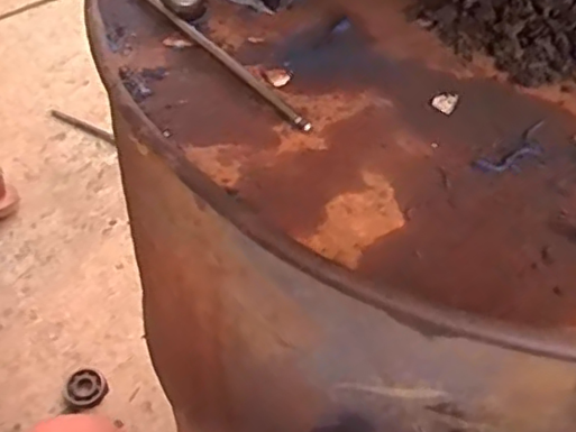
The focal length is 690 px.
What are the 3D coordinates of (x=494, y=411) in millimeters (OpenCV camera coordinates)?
(90, 86, 315)

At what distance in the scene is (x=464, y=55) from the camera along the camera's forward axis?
405 millimetres

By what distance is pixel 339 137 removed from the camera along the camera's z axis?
35.9 cm

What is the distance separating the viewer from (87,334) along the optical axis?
1.313 metres

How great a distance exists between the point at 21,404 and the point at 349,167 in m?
1.090

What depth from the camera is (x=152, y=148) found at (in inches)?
12.75

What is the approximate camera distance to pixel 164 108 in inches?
14.33

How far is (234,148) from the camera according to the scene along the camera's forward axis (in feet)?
1.140

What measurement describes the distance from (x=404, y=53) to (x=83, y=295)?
1.105 meters

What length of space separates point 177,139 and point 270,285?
8.9 cm

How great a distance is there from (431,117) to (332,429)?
0.180m

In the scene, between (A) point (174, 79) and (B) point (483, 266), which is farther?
(A) point (174, 79)

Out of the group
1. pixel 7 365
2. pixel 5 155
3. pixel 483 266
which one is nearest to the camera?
pixel 483 266

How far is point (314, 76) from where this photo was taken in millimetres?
395

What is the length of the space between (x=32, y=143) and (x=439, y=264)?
1557mm

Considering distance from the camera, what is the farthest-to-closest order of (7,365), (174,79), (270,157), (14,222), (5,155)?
1. (5,155)
2. (14,222)
3. (7,365)
4. (174,79)
5. (270,157)

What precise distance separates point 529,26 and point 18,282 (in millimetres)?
1234

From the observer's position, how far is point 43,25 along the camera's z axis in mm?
1941

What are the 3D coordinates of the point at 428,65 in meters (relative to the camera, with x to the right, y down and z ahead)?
(0.079, -0.085, 0.402)

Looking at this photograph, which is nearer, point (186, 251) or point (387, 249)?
point (387, 249)

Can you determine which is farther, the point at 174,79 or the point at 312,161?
the point at 174,79

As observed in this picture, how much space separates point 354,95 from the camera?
38.2 centimetres

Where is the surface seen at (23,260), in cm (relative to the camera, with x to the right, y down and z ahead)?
(-56.6, 9.6, 143.4)
